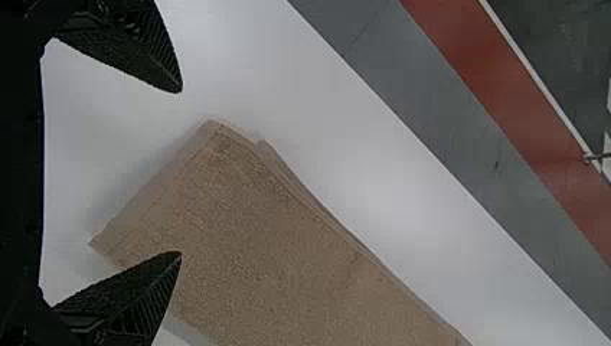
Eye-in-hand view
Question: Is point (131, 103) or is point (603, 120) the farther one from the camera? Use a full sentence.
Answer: Of point (131, 103) and point (603, 120), the more distant from the viewpoint is point (603, 120).

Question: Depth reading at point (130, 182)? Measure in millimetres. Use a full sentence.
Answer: The image puts point (130, 182) at a depth of 269mm.

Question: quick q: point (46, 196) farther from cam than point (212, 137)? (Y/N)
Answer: N.

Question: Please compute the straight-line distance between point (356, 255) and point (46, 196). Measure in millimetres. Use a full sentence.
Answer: The 3D distance between point (356, 255) and point (46, 196) comes to 298mm.

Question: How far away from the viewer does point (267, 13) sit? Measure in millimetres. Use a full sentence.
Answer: In camera coordinates, point (267, 13) has a depth of 375mm.

